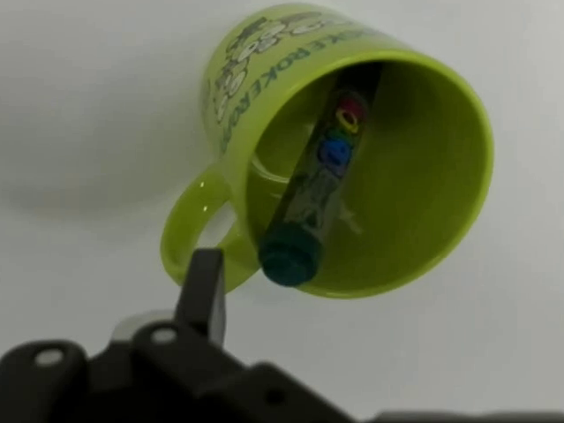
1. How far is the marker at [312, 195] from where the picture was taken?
Roughly 21.0 cm.
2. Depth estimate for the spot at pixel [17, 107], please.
Somewhere near 26.0 cm.
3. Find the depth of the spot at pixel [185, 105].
It's about 27.6 cm away.
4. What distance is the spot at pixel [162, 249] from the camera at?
26.2 cm, roughly.
